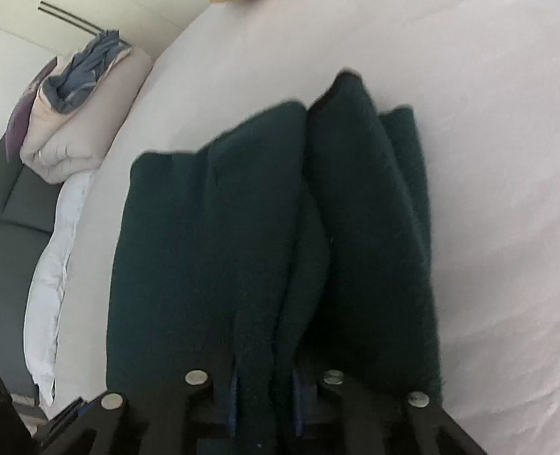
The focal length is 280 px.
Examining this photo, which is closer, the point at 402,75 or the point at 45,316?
the point at 402,75

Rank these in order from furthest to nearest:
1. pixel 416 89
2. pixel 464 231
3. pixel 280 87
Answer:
pixel 280 87 → pixel 416 89 → pixel 464 231

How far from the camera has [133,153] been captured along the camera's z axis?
0.581 metres

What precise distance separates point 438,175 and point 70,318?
86.8 cm

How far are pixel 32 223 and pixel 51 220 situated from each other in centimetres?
11.8

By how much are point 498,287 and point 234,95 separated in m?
0.327

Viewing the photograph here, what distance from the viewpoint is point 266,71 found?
0.931ft

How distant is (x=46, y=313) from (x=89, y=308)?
0.520 meters

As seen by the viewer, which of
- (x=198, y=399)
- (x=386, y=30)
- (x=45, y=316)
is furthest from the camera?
(x=45, y=316)

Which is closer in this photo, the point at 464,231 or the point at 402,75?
the point at 464,231

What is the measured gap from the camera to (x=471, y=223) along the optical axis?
0.317 feet

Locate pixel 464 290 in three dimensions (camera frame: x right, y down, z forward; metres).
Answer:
(0.072, 0.023, 0.090)

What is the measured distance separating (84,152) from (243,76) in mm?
946

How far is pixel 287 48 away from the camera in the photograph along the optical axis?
0.892ft

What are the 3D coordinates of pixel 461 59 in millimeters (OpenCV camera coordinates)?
(108, -101, 118)

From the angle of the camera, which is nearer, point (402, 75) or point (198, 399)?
point (198, 399)

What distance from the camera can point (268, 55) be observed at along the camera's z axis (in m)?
0.298

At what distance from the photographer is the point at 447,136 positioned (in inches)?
4.54

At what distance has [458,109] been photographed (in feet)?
0.374

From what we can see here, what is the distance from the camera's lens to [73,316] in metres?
0.579

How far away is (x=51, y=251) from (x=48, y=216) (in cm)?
41.0

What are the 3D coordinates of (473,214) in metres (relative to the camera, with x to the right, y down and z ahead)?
(0.081, -0.007, 0.097)

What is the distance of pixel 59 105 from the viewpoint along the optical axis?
764 mm
